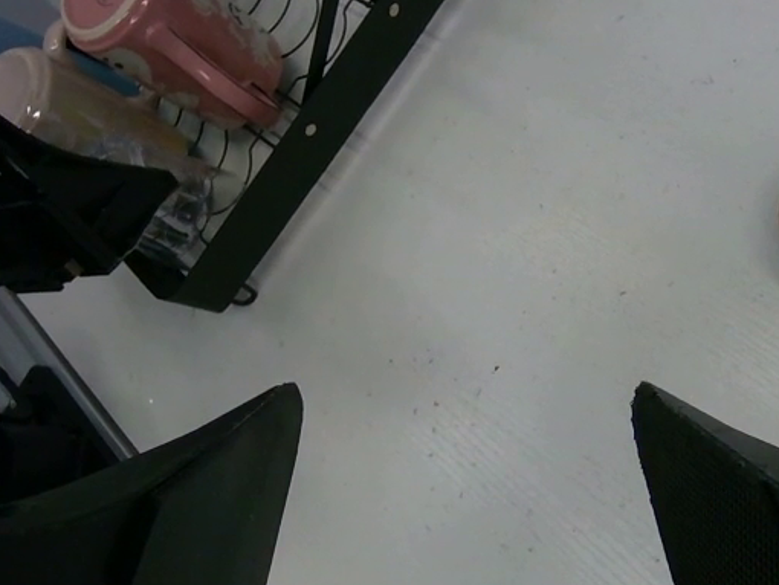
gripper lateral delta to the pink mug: Left by 19 centimetres.
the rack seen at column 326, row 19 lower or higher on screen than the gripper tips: Higher.
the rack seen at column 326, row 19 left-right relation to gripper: Left.
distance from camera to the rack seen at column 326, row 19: 36 centimetres.
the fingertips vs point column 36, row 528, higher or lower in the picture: Higher.
